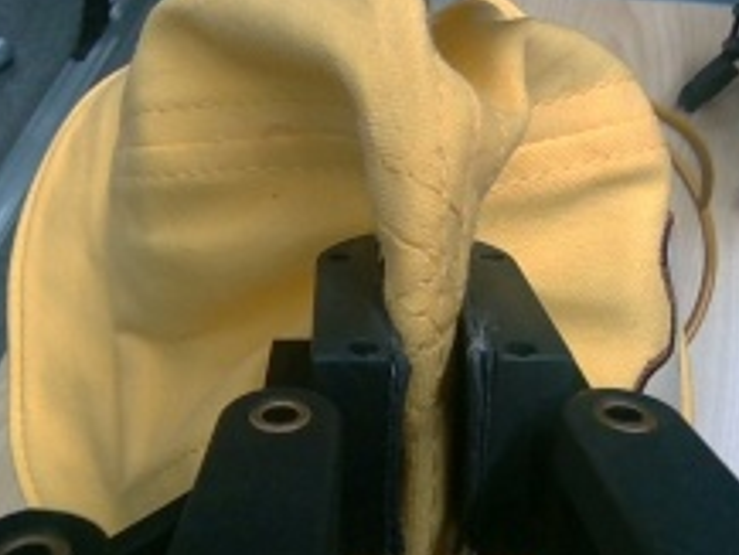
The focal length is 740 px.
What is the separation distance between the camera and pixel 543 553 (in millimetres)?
83

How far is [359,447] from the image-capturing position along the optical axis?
0.270 feet

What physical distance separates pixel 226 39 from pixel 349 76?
3.5 cm

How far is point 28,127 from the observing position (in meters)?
1.410

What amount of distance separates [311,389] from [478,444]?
20mm

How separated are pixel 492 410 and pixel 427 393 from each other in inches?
0.40

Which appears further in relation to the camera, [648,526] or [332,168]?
[332,168]

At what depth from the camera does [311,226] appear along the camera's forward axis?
14.1 centimetres

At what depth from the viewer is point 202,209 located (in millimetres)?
143

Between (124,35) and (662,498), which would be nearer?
(662,498)

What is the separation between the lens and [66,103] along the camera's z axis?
1426 millimetres

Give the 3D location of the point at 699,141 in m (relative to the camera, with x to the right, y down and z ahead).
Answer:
(0.221, -0.092, 0.504)

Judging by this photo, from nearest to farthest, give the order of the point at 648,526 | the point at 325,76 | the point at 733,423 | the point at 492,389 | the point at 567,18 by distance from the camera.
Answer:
1. the point at 648,526
2. the point at 492,389
3. the point at 325,76
4. the point at 733,423
5. the point at 567,18

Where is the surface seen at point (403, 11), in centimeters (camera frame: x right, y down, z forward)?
(0.4, -3.3, 9.3)

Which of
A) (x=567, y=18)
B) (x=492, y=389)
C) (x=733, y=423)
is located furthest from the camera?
(x=567, y=18)

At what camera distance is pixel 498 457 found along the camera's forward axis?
83mm

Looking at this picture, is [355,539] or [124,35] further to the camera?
[124,35]

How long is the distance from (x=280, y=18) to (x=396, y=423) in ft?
0.191

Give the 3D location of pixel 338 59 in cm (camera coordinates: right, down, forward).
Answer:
(-0.4, -2.8, 9.4)

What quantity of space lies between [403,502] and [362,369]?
0.020 m

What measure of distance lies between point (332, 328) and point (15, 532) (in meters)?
0.039

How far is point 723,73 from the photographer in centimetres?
49.8

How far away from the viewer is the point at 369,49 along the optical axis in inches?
3.63
